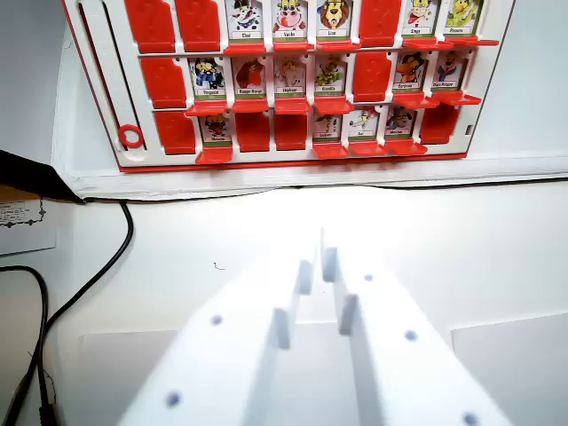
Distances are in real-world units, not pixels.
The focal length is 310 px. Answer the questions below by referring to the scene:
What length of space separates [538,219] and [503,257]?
55 mm

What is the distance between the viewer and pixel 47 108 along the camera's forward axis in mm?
296

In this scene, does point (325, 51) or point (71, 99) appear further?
point (71, 99)

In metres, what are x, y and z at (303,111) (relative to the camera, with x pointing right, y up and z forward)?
(0.013, 0.066, 0.224)

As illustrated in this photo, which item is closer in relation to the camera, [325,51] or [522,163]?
[325,51]

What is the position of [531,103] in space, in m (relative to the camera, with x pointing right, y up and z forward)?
(0.226, 0.090, 0.282)

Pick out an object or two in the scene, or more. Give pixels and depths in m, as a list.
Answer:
- white table (497, 266): 0.276 m

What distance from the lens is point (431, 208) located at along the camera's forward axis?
11.45 inches

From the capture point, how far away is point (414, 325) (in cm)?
6.2

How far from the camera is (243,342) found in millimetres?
58

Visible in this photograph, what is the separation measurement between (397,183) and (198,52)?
8.00 inches

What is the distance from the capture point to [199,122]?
254 mm

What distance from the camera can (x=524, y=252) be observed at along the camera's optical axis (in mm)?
281

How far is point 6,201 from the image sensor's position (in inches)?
10.93

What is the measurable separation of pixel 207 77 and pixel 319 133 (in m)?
0.10

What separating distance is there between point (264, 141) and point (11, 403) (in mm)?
282

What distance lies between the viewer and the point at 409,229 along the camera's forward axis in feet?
0.93
